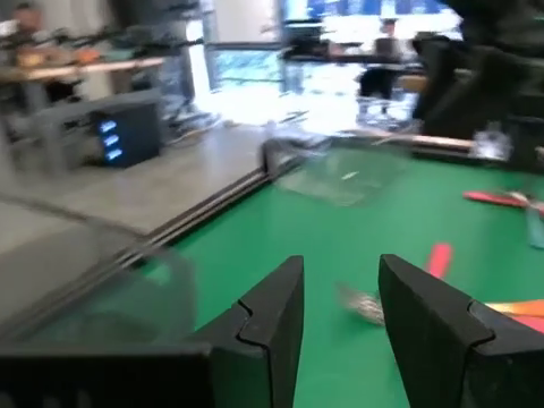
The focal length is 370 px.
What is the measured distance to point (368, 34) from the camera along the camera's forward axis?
3.842 meters

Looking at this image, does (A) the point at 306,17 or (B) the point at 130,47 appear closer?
(B) the point at 130,47

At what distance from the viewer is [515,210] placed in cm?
47.1

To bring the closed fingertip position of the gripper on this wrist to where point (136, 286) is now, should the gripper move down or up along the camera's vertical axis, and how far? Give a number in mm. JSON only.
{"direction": "down", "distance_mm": 45}

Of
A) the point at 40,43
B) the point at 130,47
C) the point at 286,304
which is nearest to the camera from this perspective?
the point at 286,304

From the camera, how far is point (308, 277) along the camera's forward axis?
37.1cm

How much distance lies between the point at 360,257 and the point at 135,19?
442.0cm

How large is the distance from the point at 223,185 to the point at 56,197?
120.7 cm

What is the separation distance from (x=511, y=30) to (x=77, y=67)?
3.339 m

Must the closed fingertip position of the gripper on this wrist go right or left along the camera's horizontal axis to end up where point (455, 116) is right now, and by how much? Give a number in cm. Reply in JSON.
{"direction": "right", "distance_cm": 15.4}

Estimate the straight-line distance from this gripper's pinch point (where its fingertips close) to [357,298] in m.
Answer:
0.242

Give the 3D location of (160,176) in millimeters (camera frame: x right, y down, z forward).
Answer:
(-894, -224, 3076)

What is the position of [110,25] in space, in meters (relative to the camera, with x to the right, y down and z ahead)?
(-1.665, -1.854, 3.982)

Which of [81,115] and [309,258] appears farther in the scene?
[81,115]

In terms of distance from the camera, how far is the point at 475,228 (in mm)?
438

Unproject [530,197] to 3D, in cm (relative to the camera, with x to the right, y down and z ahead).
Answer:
(37.0, -0.9, 48.8)

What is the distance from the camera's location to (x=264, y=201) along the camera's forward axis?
0.536 m

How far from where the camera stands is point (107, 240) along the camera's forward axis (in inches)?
12.40

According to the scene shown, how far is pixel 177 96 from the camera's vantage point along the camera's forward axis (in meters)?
4.495

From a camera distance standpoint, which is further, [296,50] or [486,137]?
[296,50]

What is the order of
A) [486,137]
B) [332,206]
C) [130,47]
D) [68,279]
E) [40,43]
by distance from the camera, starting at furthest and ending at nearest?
1. [130,47]
2. [40,43]
3. [486,137]
4. [332,206]
5. [68,279]

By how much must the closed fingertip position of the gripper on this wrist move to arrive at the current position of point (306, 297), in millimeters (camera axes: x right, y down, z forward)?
(12, 67, 234)

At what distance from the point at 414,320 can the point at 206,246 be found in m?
0.372

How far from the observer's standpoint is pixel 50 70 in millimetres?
2874

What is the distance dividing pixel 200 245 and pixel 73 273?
15.0cm

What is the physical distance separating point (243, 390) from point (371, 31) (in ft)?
14.240

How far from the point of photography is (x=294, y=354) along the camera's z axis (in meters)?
0.083
